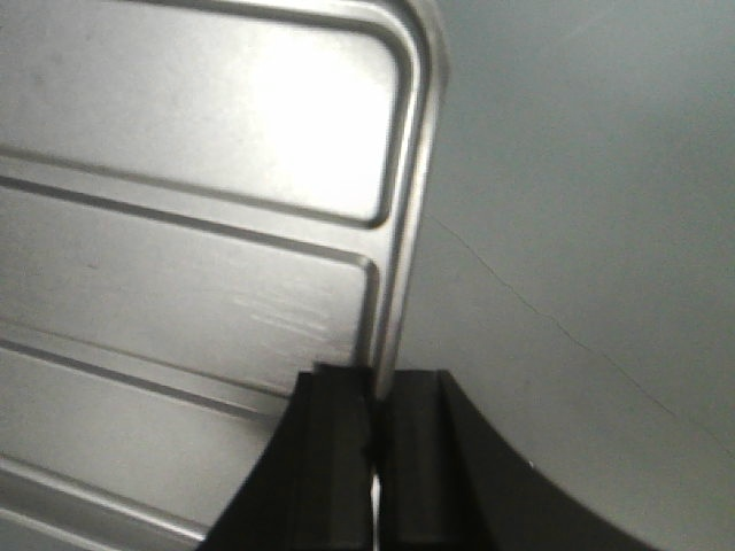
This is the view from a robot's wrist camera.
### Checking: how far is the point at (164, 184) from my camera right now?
12.4 cm.

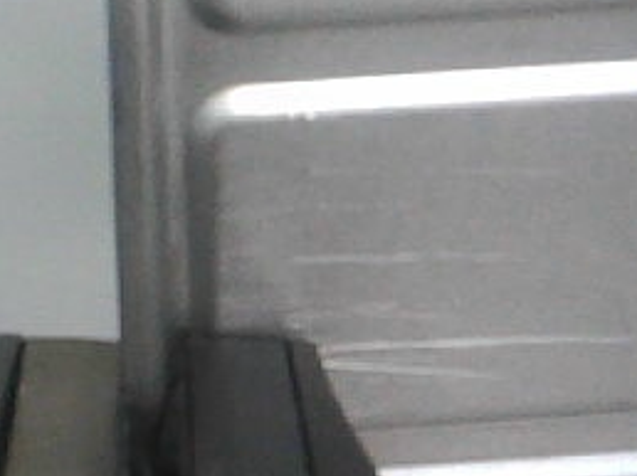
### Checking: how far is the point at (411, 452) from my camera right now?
13.2 cm.

